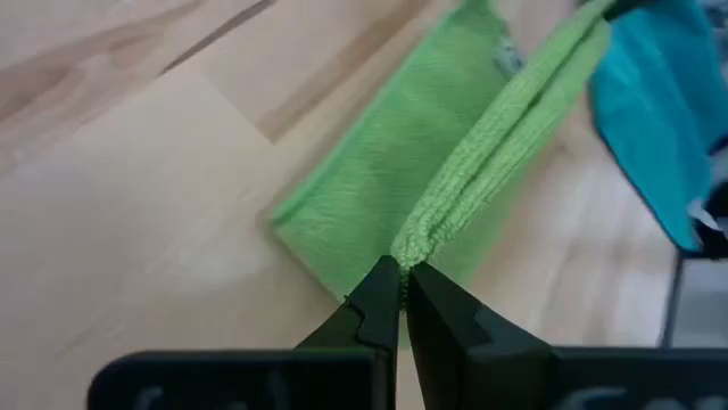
Distance of the spot at (118, 155) from camera < 6 cm? True or false?
False
Which is nearer in depth, the spot at (681, 363) or the spot at (263, 196)?
The spot at (681, 363).
Taking depth into account, what's the distance between the spot at (263, 196) and the spot at (357, 220)? No need to be exact.
~4 cm
From the spot at (118, 155), how far is the spot at (291, 383)? No need to be exact.
roughly 11 cm
Between the spot at (55, 178) and the spot at (142, 290), how far is it? No need to be exact.
approx 4 cm
What's the extra depth of the spot at (142, 290) beyond the spot at (291, 383)? No need to be exact.
Approximately 8 cm.
please estimate depth for the spot at (55, 178)
No need to be exact.
11 cm, roughly.
So is the spot at (357, 220) further from the camera than 30 cm, would you say? True or false?
False
